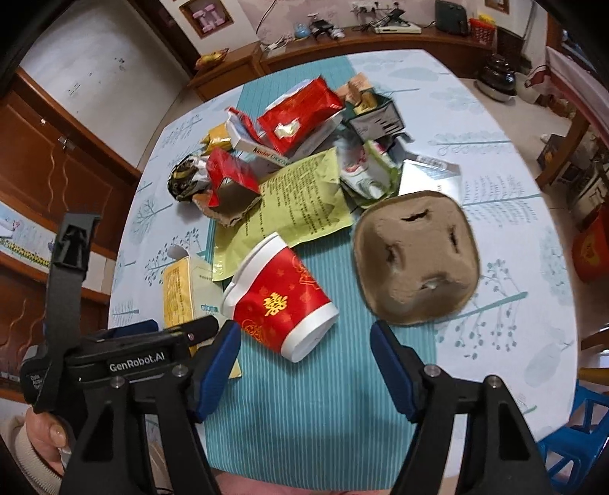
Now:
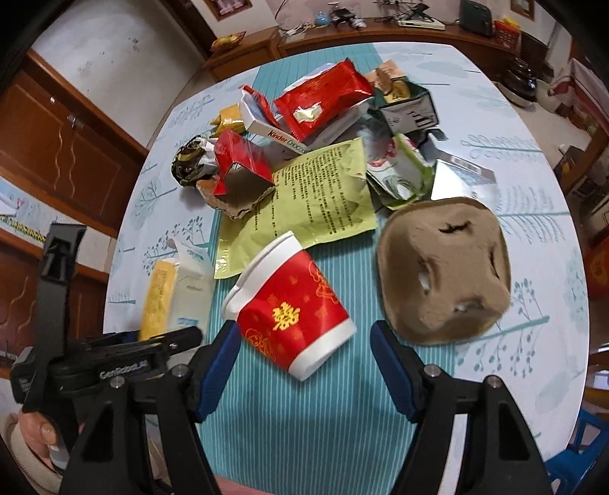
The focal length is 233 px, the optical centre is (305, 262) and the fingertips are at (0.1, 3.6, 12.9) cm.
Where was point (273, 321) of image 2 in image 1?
[265, 308]
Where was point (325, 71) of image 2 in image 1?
[301, 89]
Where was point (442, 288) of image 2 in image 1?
[407, 267]
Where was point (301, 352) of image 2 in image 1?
[289, 333]
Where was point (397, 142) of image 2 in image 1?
[366, 148]
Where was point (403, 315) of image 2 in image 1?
[381, 300]
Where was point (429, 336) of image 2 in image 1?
[407, 317]
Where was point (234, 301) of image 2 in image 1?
[231, 296]
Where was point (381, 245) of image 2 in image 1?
[356, 239]
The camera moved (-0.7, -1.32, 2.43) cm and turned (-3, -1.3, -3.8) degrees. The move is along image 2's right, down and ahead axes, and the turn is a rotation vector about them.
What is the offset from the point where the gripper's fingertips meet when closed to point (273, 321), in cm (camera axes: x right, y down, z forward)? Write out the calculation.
Match in image 1: (265, 308)
Lens distortion: small
Corrected for the turn = (265, 308) rotated by (3, 1.3, 3.8) degrees = (268, 293)
Parallax in y = 293 − 321 = -28 px
Pixels from centre = 293 − 262 = 31 px
Depth = (focal length × move down − pixels from centre × move ahead) / parallax = (233 × (-1.32) − 31 × 2.43) / (-28) = (-307.56 − 75.33) / (-28) = -382.89 / (-28) = 13.7 cm
Right of the camera = (x − centre x) × depth / focal length = (273 − 305) × 13.7 / 233 = -1.9 cm
Down from the camera = (y − centre y) × depth / focal length = (321 − 262) × 13.7 / 233 = 3.5 cm
Offset = (right, down, depth) − fingertips = (-1.9, 3.5, 13.7) − (0.1, 3.6, 12.9) = (-2.0, -0.1, 0.8) cm
Between the fingers? maybe
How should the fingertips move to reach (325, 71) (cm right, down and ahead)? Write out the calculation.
Match in image 1: (301, 89)
Lens distortion: too large to triangulate
Depth by eye ≈ 19.3 cm
Right of the camera ≈ 2.2 cm
Down from the camera ≈ -21.0 cm
Offset = (right, down, depth) − fingertips = (2.2, -21.0, 19.3) − (0.1, 3.6, 12.9) = (2.1, -24.6, 6.4) cm
Between the fingers? no
